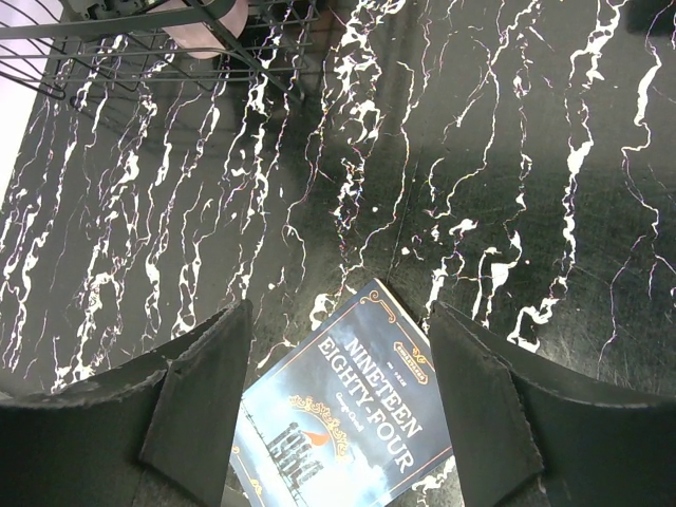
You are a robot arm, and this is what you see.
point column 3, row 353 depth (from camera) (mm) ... 542
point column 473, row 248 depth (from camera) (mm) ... 342
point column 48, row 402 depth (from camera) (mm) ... 62
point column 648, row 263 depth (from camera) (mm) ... 296
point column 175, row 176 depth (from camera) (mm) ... 477
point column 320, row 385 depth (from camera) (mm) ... 355
